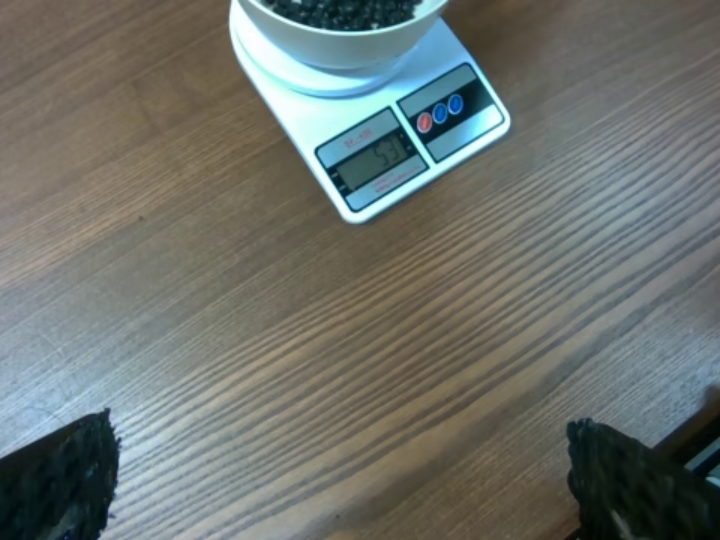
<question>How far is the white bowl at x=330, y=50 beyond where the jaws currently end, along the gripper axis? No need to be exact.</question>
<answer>roughly 25 cm</answer>
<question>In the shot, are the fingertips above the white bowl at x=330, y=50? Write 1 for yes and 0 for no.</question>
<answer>0</answer>
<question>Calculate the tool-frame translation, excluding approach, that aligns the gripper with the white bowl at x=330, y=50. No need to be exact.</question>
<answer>1 cm left, 6 cm up</answer>
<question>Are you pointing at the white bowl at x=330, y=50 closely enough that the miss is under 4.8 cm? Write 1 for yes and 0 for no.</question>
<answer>0</answer>
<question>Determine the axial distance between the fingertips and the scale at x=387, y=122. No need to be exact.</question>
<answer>roughly 30 cm</answer>
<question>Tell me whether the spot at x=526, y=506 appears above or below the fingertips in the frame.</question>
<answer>below</answer>
